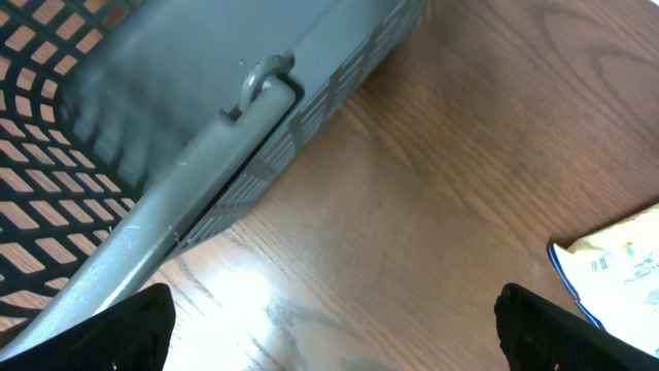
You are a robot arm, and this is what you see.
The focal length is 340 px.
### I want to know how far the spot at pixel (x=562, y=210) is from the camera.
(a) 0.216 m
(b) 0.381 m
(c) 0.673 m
(b)

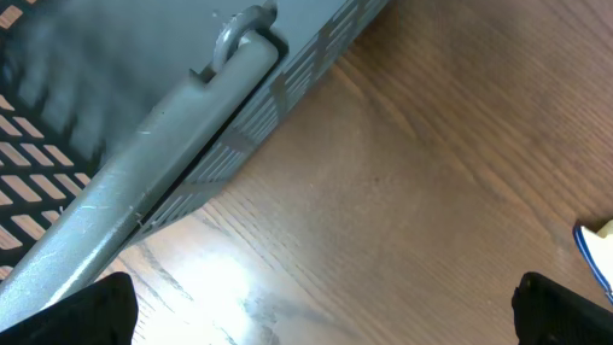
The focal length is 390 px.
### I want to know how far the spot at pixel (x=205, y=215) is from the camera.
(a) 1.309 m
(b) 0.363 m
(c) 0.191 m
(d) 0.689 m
(b)

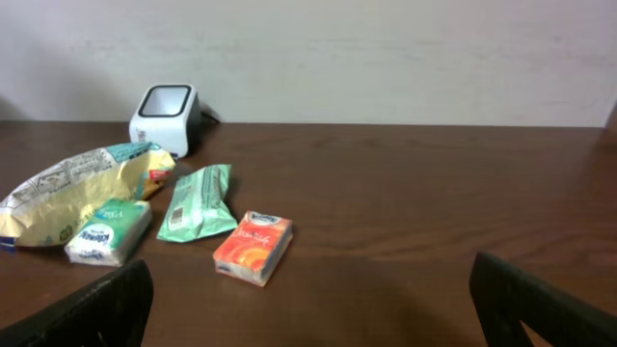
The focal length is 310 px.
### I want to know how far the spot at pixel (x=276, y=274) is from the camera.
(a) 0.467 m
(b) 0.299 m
(b)

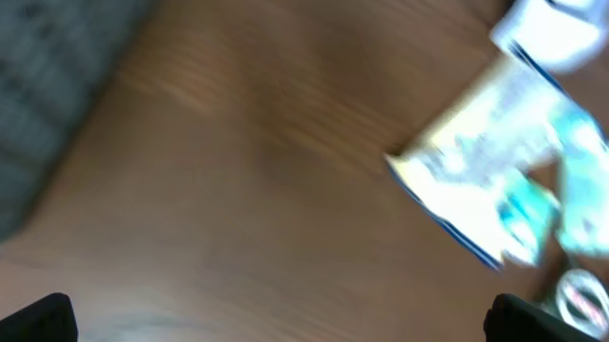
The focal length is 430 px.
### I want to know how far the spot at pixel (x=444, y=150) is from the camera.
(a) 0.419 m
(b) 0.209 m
(a)

